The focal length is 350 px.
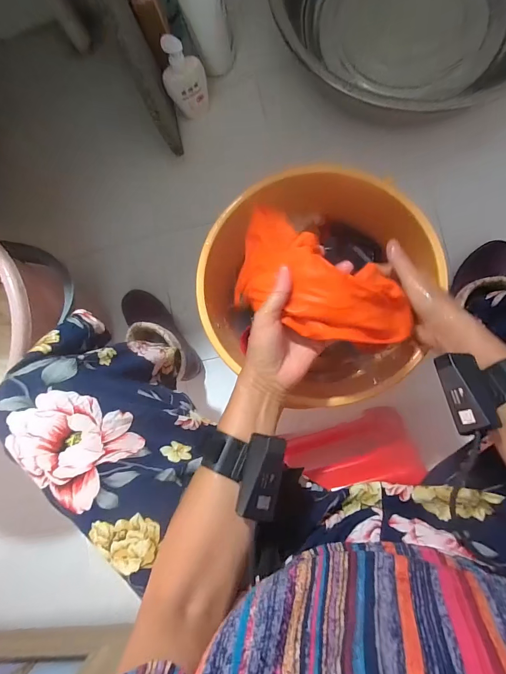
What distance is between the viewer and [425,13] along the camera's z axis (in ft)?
2.514

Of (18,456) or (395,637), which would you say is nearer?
(395,637)

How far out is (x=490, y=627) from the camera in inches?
8.70

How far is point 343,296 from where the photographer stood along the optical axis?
1.130 feet

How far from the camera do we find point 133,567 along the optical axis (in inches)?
12.87

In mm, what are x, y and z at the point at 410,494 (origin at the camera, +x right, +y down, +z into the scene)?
(176, 175, 393)

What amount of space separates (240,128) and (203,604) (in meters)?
0.857

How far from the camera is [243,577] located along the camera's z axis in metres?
0.301

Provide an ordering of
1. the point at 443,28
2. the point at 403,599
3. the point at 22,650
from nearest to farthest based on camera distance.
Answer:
the point at 403,599
the point at 443,28
the point at 22,650

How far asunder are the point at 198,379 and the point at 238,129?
22.43 inches

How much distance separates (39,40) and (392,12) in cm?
78.9

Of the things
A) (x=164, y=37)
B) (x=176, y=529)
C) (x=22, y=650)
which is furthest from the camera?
(x=22, y=650)

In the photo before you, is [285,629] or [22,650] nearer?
[285,629]

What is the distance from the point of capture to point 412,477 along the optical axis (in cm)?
46.7

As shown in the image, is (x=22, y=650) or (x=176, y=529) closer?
(x=176, y=529)

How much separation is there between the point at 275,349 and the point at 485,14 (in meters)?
0.888

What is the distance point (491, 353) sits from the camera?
33.8 centimetres

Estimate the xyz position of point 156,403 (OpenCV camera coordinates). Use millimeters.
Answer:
(-111, 77, 410)

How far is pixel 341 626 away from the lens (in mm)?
248

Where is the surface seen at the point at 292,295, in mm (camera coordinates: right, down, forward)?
(39, -42, 354)

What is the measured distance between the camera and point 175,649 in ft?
0.860

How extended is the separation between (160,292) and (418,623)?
0.715 m

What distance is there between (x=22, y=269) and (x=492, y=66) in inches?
39.02
